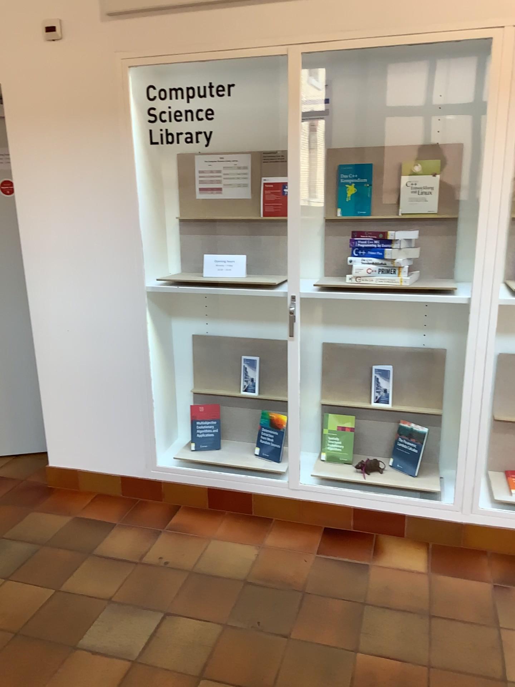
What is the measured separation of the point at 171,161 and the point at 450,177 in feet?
4.48

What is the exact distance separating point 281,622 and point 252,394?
123 cm

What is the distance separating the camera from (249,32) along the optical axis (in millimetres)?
2312

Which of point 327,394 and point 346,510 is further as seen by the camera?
point 327,394

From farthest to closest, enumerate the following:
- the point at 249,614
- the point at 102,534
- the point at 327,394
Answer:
the point at 327,394 > the point at 102,534 > the point at 249,614

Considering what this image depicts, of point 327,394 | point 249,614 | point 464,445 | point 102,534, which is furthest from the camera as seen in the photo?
point 327,394

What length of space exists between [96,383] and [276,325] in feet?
3.25

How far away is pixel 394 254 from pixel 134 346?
4.36 feet

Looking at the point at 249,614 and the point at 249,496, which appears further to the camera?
the point at 249,496

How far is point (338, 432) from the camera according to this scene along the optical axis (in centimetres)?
294

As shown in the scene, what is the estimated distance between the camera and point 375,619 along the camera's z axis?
7.11ft

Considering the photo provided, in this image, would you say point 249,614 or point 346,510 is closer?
point 249,614

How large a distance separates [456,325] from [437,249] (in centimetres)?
38

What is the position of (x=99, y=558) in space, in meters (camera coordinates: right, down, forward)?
(-0.70, 0.99, 2.55)

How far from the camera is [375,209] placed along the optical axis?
8.83ft

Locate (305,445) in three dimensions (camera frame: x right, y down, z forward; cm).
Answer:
(24, 54, 283)

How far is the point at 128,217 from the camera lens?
2.68 m

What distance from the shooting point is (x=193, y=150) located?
9.54ft

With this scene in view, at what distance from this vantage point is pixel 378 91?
2.60 meters

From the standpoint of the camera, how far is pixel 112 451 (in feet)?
10.1

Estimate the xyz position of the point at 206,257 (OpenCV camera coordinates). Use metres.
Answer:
(-0.26, -0.40, 2.92)

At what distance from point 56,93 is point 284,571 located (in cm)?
237

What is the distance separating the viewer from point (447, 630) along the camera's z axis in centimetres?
211
